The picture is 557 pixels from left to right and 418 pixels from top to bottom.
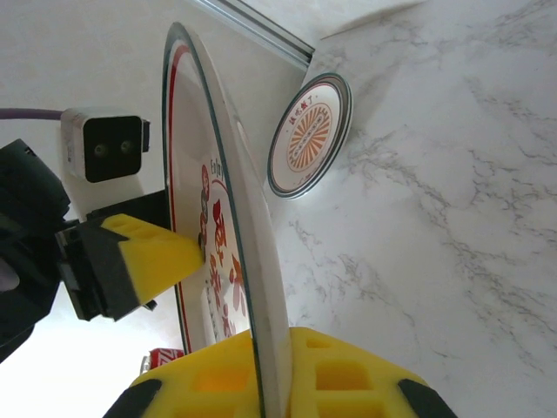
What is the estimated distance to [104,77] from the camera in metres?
0.569

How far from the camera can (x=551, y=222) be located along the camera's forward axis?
0.787 feet

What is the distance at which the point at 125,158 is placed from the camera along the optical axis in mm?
224

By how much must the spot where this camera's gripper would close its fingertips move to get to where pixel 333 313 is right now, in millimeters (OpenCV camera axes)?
(64, 82, 305)

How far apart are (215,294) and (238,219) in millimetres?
109

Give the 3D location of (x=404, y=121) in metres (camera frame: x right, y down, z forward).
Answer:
(0.144, -0.103, 0.390)

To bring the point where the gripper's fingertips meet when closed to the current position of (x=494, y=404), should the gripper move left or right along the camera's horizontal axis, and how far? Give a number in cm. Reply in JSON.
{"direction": "right", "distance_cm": 15.1}

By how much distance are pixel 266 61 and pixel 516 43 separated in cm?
47.2

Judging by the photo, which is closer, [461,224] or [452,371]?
[452,371]

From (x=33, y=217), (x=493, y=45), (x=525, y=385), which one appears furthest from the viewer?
(x=493, y=45)

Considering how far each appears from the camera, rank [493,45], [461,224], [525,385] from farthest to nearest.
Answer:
[493,45] > [461,224] > [525,385]

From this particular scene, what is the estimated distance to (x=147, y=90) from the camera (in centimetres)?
60.2

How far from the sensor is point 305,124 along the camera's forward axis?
559 millimetres

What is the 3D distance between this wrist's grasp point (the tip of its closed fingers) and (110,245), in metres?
0.119

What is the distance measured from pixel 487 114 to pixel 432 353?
21.5cm

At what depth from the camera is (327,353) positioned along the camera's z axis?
0.074m

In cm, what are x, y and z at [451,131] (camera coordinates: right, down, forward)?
(16.9, -7.9, 33.3)

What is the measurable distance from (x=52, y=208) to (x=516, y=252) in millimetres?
349

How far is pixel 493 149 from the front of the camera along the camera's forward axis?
0.291 meters

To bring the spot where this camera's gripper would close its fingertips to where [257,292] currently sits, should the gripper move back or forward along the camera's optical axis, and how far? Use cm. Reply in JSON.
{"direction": "back", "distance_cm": 3.1}

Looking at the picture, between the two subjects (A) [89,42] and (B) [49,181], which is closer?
(B) [49,181]

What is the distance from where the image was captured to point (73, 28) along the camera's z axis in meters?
0.535

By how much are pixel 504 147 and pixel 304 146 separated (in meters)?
0.302

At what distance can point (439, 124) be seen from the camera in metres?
0.347

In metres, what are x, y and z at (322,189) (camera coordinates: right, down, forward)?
(0.063, -0.032, 0.491)

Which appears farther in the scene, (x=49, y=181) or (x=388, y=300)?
(x=388, y=300)

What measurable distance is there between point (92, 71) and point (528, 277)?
25.32 inches
